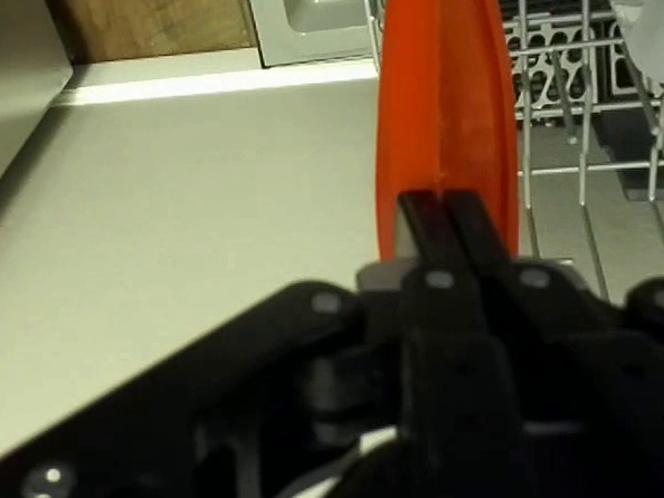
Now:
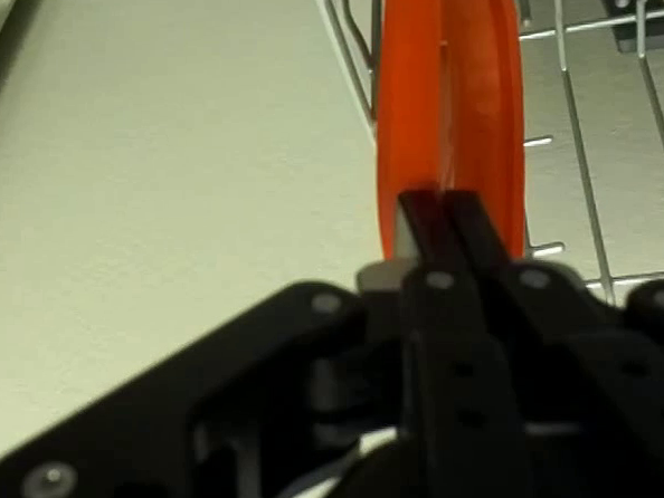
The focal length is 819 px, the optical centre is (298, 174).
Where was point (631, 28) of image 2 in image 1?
[644, 174]
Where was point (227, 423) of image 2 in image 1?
on the gripper
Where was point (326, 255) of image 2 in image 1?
hidden
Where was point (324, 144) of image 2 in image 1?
[340, 264]
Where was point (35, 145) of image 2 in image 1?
[52, 240]
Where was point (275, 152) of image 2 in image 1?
[292, 267]
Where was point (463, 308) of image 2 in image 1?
on the gripper
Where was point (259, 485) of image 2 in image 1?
on the gripper
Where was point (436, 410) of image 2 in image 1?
on the gripper
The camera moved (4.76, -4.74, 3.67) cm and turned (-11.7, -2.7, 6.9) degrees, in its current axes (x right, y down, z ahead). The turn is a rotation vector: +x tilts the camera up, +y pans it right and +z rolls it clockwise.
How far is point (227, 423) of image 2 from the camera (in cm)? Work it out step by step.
Match in image 1: it moves with the camera, so can't triangulate
Depth ≈ 9.9 cm
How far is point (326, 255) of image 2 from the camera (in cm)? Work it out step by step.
Match in image 1: hidden, so can't triangulate
Depth ≈ 58.2 cm
